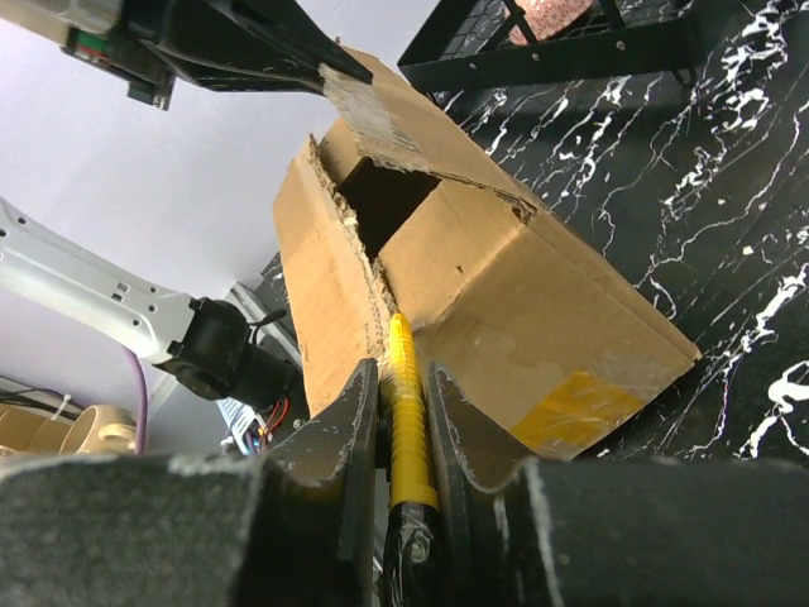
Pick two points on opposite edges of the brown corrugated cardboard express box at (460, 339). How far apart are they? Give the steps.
True span ~ 28.5 cm
Opposite edges: (286, 178), (582, 451)
Span in the image = sqrt((582 - 286)**2 + (451 - 178)**2) = 403 px
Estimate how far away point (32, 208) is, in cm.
64.6
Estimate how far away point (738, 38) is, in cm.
42.3
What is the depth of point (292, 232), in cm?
35.0
